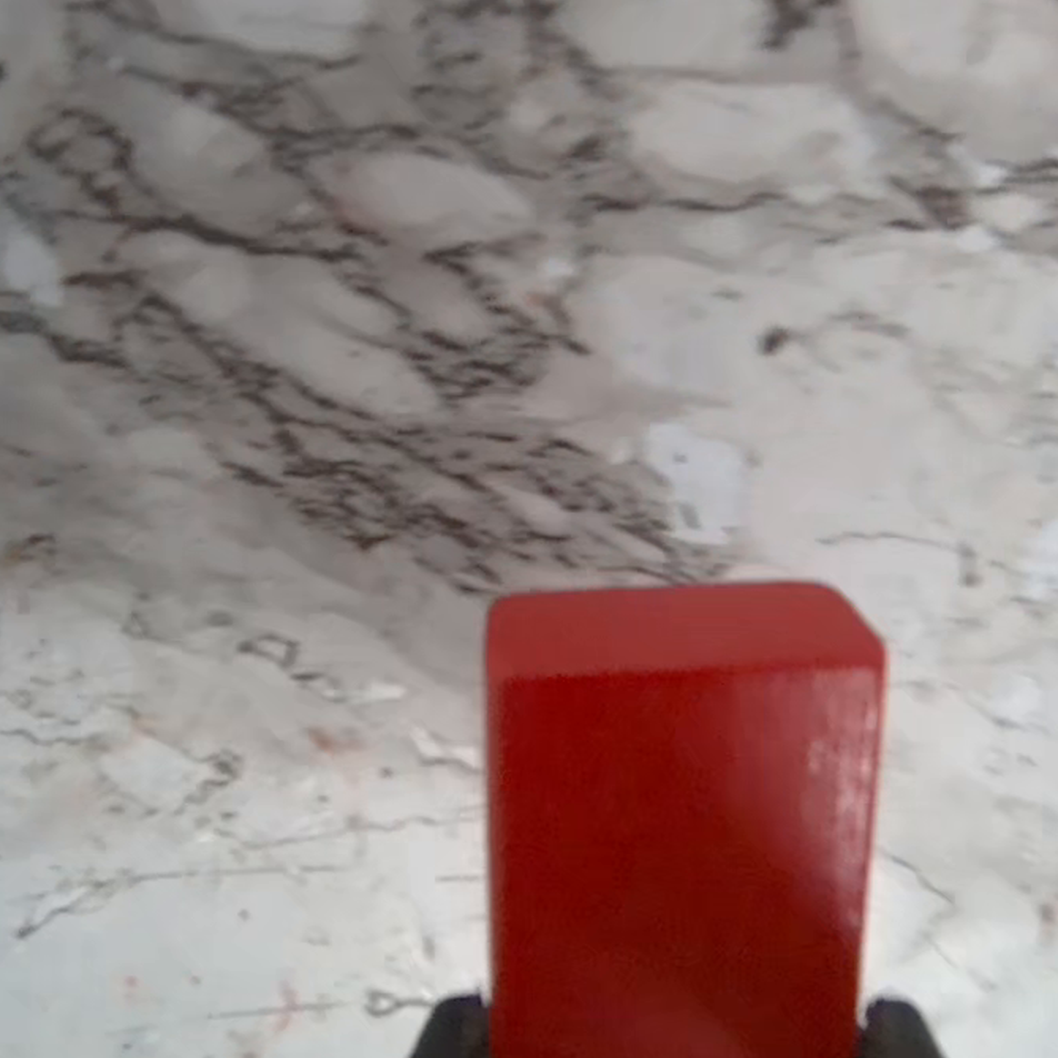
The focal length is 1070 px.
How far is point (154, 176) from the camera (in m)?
0.131
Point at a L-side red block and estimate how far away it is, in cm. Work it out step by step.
Location: (685, 710)
Opposite edges: (491, 973), (857, 968)
Apparent span = √((857 − 491)² + (973 − 968)²) = 366 px
Actual span ≈ 2.8 cm
Depth = focal length × actual span / apparent span = 1070 × 2.8 / 366 = 8.2 cm
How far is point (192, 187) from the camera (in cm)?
13.2
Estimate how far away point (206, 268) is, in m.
0.134
